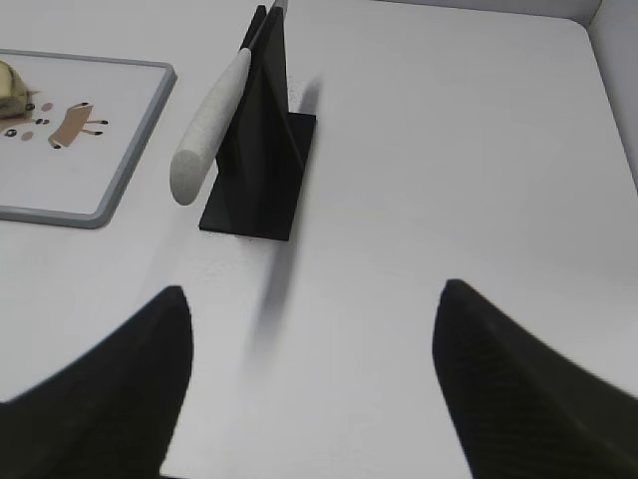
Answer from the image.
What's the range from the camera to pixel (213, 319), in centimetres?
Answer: 36.9 centimetres
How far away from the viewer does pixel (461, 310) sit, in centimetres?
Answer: 10.2 centimetres
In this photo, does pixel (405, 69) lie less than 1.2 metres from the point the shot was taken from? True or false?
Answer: true
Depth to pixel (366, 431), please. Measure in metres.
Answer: 0.327 metres
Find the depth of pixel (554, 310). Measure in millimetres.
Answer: 378 millimetres
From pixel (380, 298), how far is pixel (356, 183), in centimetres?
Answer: 11.6 centimetres
